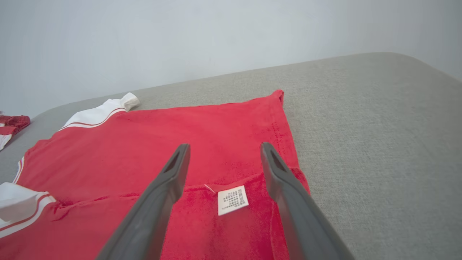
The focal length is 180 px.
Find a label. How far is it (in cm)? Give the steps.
Location: (233, 199)
Edge pixels: (217, 204), (246, 196)
Size in pixels = sqrt((246 - 217)^2 + (204 - 196)^2) = 30 px
Physical size ≈ 2.9 cm
Distance = focal length * physical size / size in pixels = 180 * 2.9 / 30 = 17.4 cm
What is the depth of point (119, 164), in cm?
24.6
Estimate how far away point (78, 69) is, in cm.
62.8
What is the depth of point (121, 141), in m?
0.276
